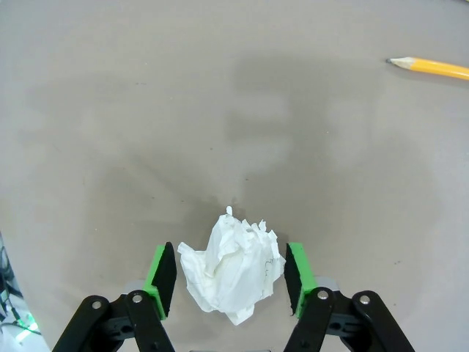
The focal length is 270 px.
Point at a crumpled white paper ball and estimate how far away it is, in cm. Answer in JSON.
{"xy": [232, 275], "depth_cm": 11.6}
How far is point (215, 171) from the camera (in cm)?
14.9
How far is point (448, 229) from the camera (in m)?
0.131
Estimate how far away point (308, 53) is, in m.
0.125
